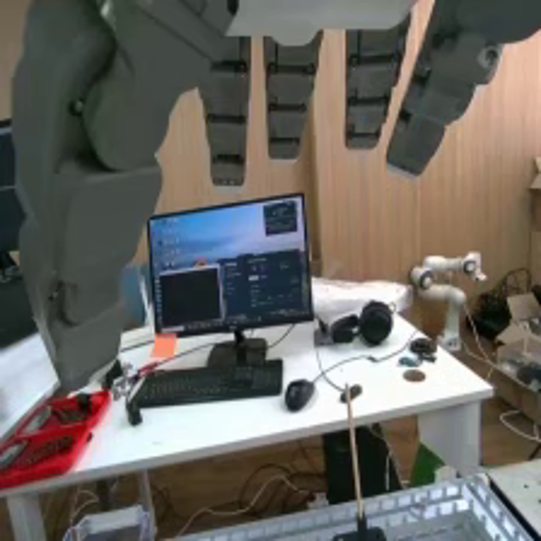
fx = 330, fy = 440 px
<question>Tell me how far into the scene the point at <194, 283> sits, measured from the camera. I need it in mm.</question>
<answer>1119</answer>
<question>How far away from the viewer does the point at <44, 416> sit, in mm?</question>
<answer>915</answer>
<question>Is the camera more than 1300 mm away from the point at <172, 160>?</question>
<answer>yes</answer>
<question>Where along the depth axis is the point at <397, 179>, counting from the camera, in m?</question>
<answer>2.662</answer>
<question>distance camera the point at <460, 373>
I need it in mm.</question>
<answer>877</answer>
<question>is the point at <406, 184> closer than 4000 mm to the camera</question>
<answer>yes</answer>
